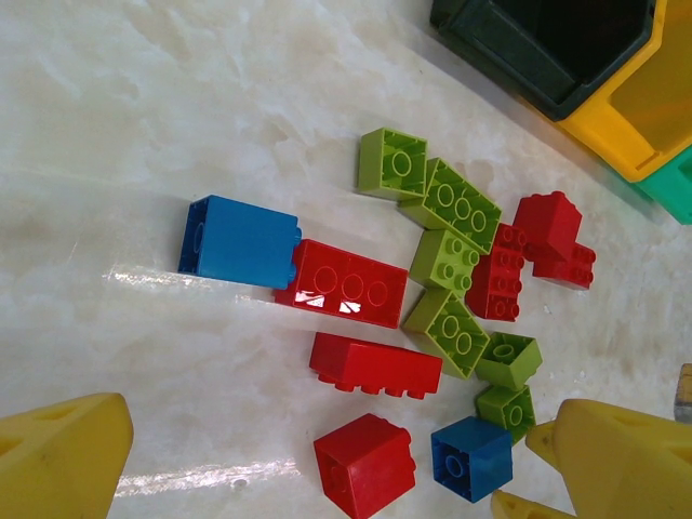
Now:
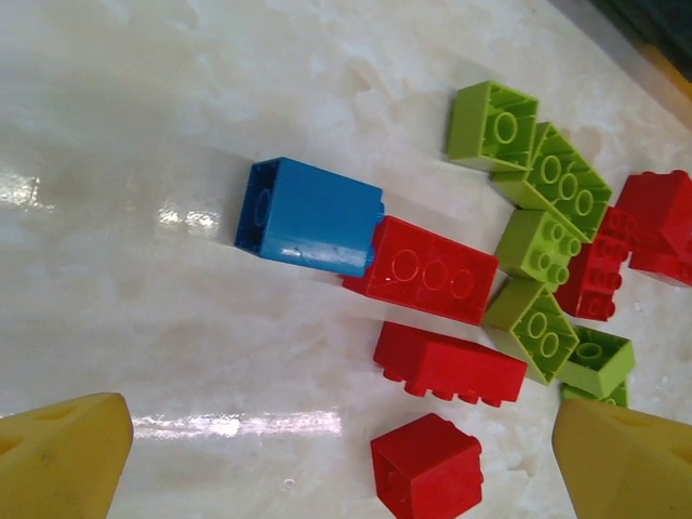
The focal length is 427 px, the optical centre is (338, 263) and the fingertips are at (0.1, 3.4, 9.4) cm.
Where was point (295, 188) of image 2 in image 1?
[223, 219]
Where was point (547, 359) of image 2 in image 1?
[463, 356]
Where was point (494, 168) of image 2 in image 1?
[400, 197]
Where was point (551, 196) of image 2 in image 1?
[449, 217]
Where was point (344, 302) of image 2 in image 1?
[278, 316]
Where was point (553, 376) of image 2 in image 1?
[470, 371]
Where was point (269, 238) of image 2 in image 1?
[204, 260]
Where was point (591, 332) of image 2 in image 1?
[506, 336]
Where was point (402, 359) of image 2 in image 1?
[333, 362]
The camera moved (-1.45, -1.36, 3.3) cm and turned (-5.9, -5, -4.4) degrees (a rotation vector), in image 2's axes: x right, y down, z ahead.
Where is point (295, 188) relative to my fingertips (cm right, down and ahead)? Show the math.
Same point in image 1: (223, 219)
Lens distortion: small
Corrected for the turn = (223, 219) rotated by (5.9, 5, 4.4) degrees = (266, 168)
Shift in x = 266 - 295 = -29 px
Pixels from centre = 266 - 338 = -72 px
Depth = (focal length · move right - pixels from centre · move ahead) / shift = (427 · (-1.45) - (-72) · 3.3) / (-29) = (-619.15 - (-237.6)) / (-29) = -381.55 / (-29) = 13.2 cm
Right of the camera = (x - centre x) · depth / focal length = (295 - 338) · 13.2 / 427 = -1.3 cm
Down from the camera = (y - centre y) · depth / focal length = (188 - 263) · 13.2 / 427 = -2.3 cm
Offset = (right, down, depth) - fingertips = (-1.3, -2.3, 13.2) - (0.1, 3.4, 9.4) = (-1.4, -5.7, 3.8) cm
Between the fingers? no
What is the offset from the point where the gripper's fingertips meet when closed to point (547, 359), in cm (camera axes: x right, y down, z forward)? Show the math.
Same point in image 1: (463, 356)
Lens distortion: small
Corrected for the turn = (463, 356) rotated by (5.9, 5, 4.4) degrees = (496, 324)
Shift in x = 496 - 547 = -51 px
Pixels from centre = 496 - 338 = 158 px
Depth = (focal length · move right - pixels from centre · move ahead) / shift = (427 · (-1.45) - 158 · 3.3) / (-51) = (-619.15 - 521.4) / (-51) = -1140.55 / (-51) = 22.4 cm
Right of the camera ≈ 11.1 cm
Down from the camera ≈ 5.1 cm
Offset = (right, down, depth) - fingertips = (11.1, 5.1, 22.4) - (0.1, 3.4, 9.4) = (11.0, 1.7, 13.0) cm
Between the fingers? no
